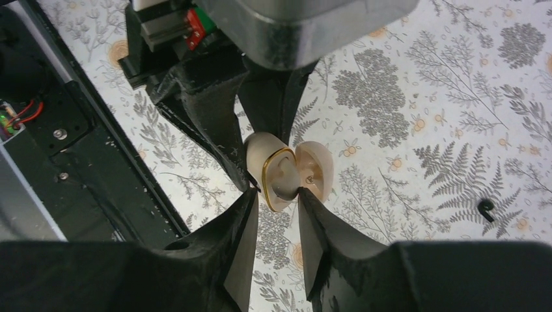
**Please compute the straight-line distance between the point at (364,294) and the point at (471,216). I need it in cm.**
39.7

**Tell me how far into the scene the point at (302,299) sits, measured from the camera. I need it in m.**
0.358

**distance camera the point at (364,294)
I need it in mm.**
44

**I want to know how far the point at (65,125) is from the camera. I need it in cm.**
36.0

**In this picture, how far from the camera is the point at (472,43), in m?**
0.365

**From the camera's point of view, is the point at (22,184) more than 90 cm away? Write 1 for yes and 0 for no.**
0

